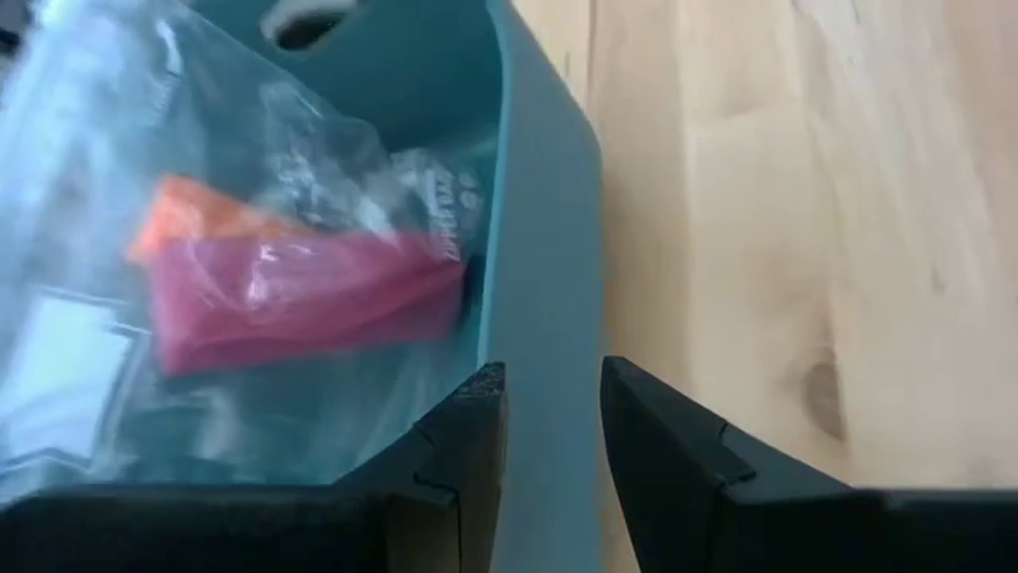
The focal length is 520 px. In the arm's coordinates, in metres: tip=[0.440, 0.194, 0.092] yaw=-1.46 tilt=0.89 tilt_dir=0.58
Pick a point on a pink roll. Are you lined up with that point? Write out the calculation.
Pink roll: at (303, 303)
Going straight down, the gripper lands at: (667, 433)
Gap right in the picture ≈ -0.101 m
Gap up in the picture ≈ 0.042 m
Picture right, in the arm's axes = (cos(yaw), sin(yaw)) = (cos(-1.46), sin(-1.46)) = (0.111, -0.994)
Picture up, in the arm's axes = (-sin(yaw), cos(yaw)) = (0.994, 0.111)
Move = gap right × picture right + gap up × picture up = -0.101 × (0.111, -0.994) + 0.042 × (0.994, 0.111) = (0.031, 0.105) m
Target = tip + move = (0.440, 0.194) + (0.031, 0.105) = (0.471, 0.299) m
Length of the move = √(0.031² + 0.105²) = 0.109 m
Lined up (within 0.02 m)? 0.109 ≥ 0.02, so no
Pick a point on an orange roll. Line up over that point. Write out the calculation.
Orange roll: at (190, 215)
Going straight down, the gripper lands at: (667, 433)
Gap right in the picture ≈ -0.134 m
Gap up in the picture ≈ 0.073 m
Picture right, in the arm's axes = (cos(yaw), sin(yaw)) = (cos(-1.46), sin(-1.46)) = (0.111, -0.994)
Picture up, in the arm's axes = (-sin(yaw), cos(yaw)) = (0.994, 0.111)
Move = gap right × picture right + gap up × picture up = -0.134 × (0.111, -0.994) + 0.073 × (0.994, 0.111) = (0.058, 0.141) m
Target = tip + move = (0.440, 0.194) + (0.058, 0.141) = (0.498, 0.335) m
Length of the move = √(0.058² + 0.141²) = 0.152 m
Lined up to begin with (within 0.02 m)? 0.152 ≥ 0.02, so no
